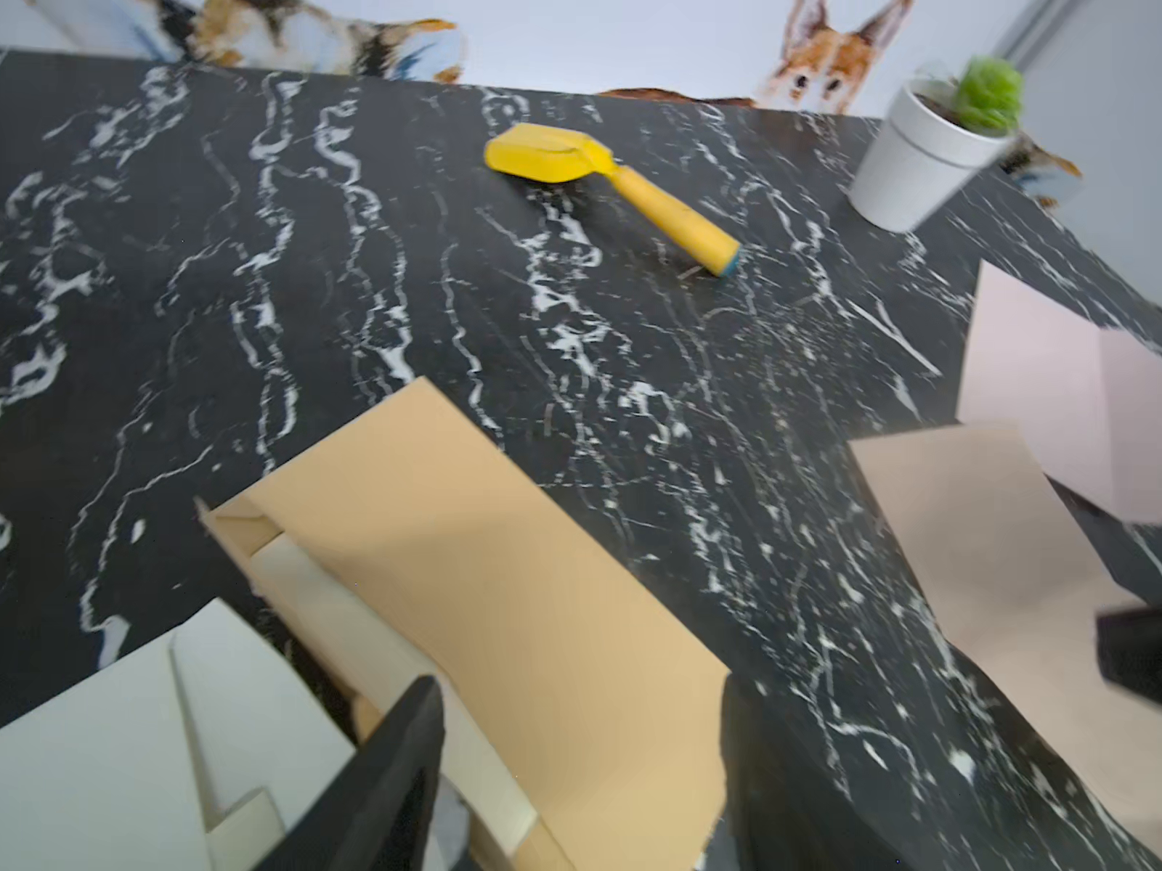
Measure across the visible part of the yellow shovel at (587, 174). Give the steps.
Actual span ≈ 18.9 cm
Opposite edges: (502, 134), (739, 246)
Apparent span = √((739 − 502)² + (246 − 134)²) = 262 px
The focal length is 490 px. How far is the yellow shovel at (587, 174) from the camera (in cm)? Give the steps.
Distance = focal length × actual span / apparent span = 490 × 18.9 / 262 = 35.3 cm
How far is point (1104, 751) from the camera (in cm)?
22.6
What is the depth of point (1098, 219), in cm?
53.6
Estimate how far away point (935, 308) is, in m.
0.39
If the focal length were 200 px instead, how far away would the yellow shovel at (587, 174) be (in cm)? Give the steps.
Distance = focal length × actual span / apparent span = 200 × 18.9 / 262 = 14.4 cm
